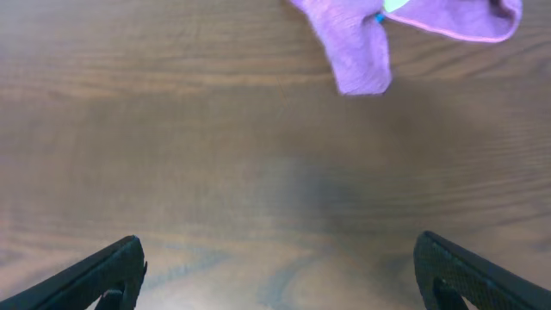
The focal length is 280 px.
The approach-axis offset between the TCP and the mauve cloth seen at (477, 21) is 0.279 m.
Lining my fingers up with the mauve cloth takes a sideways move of 0.231 m to the right.
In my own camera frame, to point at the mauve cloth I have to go up.
